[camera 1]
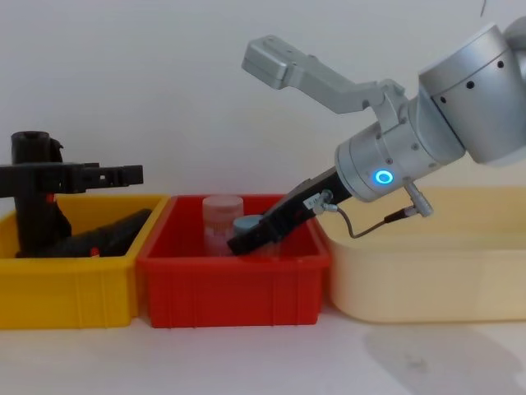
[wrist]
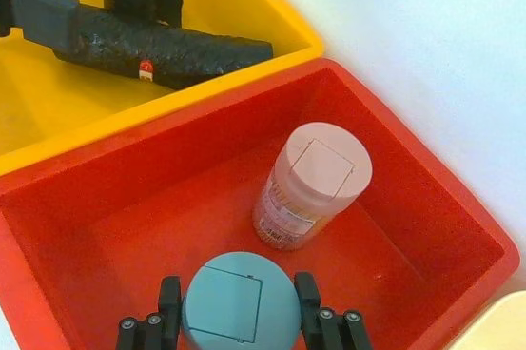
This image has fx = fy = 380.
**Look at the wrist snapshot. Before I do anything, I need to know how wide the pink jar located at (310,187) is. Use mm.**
Roughly 45 mm

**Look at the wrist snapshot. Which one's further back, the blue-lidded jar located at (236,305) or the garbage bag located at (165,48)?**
The garbage bag

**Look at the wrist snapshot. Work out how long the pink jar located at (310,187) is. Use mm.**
Roughly 86 mm

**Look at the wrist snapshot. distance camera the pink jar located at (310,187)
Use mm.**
Roughly 191 mm

